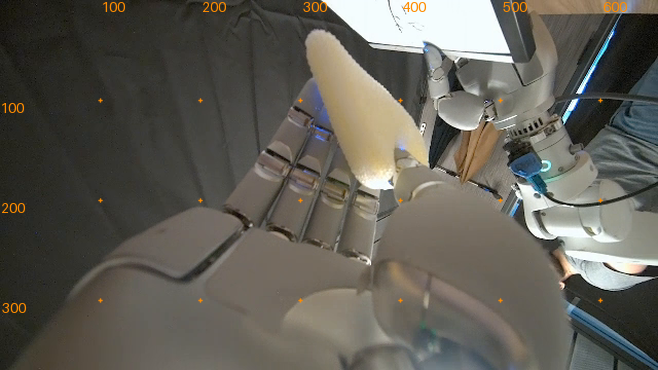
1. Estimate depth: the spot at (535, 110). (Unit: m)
0.278 m
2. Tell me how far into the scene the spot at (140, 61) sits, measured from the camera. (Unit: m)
0.452 m
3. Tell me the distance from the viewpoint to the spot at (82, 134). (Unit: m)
0.450 m
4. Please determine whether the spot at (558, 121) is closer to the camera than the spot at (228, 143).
Yep
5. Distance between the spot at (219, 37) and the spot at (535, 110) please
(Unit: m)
0.597 m
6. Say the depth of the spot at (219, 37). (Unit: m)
0.510 m
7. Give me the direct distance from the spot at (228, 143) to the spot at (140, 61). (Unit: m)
0.228 m
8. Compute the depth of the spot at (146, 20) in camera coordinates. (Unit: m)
0.433 m
